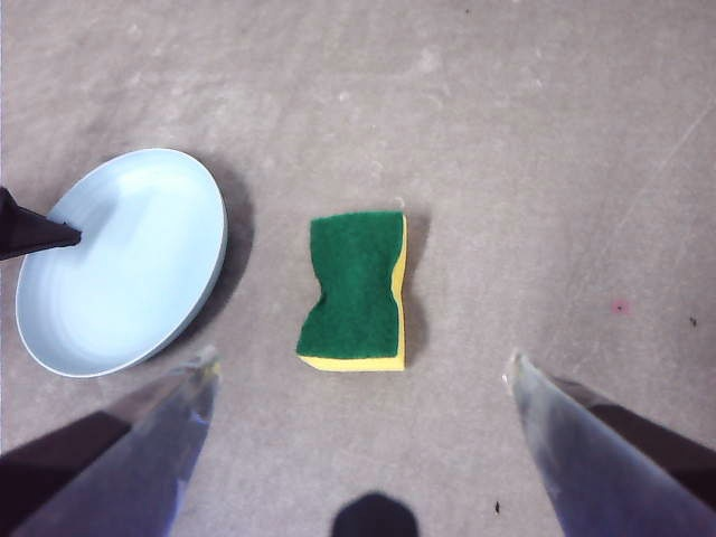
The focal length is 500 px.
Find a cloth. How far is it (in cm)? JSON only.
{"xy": [355, 289], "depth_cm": 31.8}
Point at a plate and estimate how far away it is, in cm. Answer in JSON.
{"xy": [113, 269], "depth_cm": 43.1}
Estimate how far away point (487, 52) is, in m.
0.401
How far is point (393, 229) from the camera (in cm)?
32.7
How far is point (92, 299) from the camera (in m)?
0.425
